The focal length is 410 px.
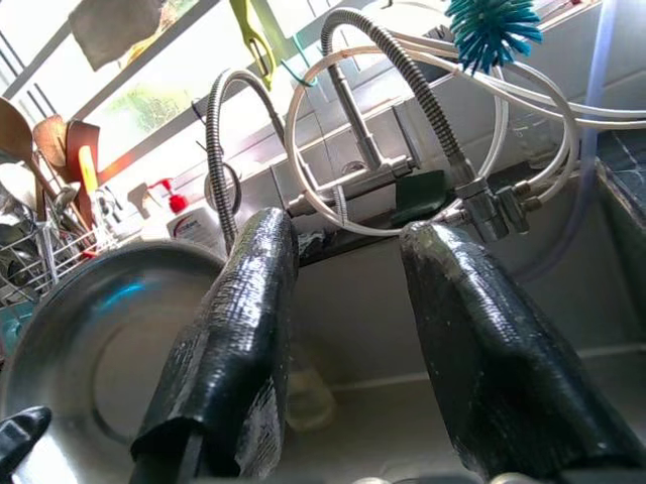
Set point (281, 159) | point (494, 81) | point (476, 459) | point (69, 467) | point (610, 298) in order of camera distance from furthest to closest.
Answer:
1. point (281, 159)
2. point (610, 298)
3. point (494, 81)
4. point (69, 467)
5. point (476, 459)

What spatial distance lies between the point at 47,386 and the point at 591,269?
20.59 inches

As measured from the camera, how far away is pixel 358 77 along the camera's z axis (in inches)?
20.43

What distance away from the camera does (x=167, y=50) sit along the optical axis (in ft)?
2.124

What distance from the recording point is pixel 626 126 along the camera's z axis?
1.109 ft

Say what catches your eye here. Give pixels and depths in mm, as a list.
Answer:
- coiled spring faucet [413, 82]: 319 mm

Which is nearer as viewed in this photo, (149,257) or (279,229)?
(279,229)

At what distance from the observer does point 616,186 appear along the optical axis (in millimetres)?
315

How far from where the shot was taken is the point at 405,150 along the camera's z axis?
47.7 centimetres

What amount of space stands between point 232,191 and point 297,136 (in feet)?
0.480

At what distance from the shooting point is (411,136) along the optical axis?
479mm

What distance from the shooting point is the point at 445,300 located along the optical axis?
2.79 inches

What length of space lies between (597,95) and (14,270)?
830mm

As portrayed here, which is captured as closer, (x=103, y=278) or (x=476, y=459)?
(x=476, y=459)

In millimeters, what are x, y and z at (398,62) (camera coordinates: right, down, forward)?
(61, -142, 323)

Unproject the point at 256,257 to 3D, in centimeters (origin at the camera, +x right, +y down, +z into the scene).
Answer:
(-1.2, 0.4, 7.1)

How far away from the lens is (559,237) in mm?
418

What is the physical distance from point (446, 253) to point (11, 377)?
1.150 ft
